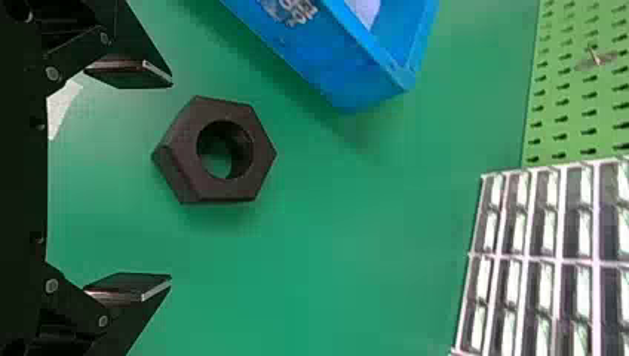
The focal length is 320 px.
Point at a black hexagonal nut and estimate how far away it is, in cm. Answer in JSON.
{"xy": [212, 117], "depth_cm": 25.7}
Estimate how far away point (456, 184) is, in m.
0.563
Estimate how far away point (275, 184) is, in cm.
34.6
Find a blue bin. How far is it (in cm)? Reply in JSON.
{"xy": [359, 63], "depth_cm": 32.8}
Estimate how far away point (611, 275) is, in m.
0.404
